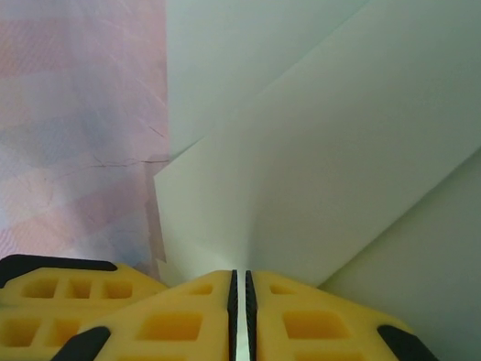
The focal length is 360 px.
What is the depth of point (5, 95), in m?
0.196
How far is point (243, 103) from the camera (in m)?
0.079
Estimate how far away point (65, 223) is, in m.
0.194
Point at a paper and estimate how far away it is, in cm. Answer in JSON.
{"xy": [291, 187], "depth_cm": 7.6}
